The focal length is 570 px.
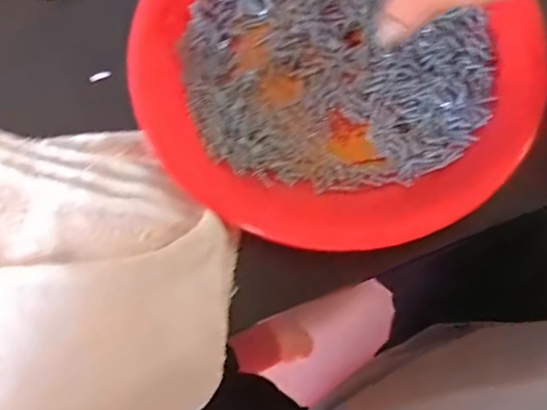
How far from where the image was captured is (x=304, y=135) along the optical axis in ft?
1.047

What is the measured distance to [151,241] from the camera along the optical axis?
29.6 cm

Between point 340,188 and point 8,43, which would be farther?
point 8,43

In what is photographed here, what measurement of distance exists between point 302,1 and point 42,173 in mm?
181

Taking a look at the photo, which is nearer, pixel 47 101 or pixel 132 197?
pixel 132 197

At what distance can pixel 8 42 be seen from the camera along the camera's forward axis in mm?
376

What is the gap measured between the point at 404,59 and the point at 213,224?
0.145m

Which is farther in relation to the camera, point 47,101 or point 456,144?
point 47,101

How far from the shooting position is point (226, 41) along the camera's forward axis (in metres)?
0.336

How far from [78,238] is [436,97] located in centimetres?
20.8

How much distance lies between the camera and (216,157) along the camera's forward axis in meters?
0.314

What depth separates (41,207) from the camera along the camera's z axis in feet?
1.001

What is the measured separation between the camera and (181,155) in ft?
1.006

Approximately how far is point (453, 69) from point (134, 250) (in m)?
0.203

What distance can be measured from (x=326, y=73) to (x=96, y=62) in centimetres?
16.8

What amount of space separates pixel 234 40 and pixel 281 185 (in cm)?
9.7

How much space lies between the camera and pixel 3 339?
28.8cm

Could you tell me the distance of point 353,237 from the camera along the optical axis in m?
0.294

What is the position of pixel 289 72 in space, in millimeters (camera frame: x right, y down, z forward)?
(10, -79, 330)

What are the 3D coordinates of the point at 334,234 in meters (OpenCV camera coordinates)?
(0.032, 0.015, 0.295)

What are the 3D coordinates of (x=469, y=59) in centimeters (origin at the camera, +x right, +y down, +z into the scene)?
(11.5, -8.5, 32.1)
